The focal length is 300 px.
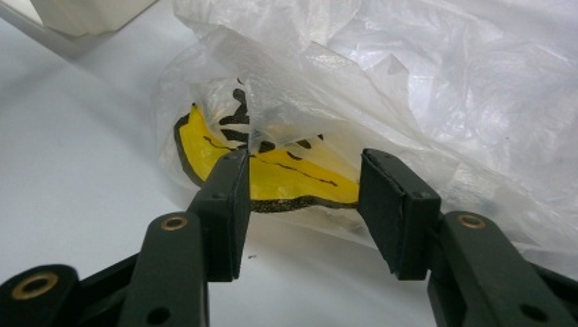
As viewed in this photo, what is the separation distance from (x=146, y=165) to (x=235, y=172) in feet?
0.477

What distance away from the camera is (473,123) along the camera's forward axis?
0.604 ft

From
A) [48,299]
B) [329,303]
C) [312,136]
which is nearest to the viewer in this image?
[48,299]

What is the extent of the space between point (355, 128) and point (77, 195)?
20.2cm

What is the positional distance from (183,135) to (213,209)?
0.093 meters

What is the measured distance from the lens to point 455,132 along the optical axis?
0.182 metres

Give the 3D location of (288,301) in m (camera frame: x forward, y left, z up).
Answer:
(0.152, 0.000, -0.071)

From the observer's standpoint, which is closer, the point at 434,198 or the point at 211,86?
the point at 434,198

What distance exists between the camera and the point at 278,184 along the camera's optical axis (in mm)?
140

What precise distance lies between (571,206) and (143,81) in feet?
0.993

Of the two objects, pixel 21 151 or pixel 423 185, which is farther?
pixel 21 151

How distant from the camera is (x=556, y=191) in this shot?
0.503ft

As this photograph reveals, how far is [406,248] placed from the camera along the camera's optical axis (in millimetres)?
75

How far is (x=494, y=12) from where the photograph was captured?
0.226 metres

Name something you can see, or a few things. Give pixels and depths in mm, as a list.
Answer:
- bag [421, 87]: 202 mm

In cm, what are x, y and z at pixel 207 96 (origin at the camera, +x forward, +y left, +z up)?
(15.3, 4.1, 3.5)

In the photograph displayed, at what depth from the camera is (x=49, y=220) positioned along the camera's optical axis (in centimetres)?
20.0

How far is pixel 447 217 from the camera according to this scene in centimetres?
7.1
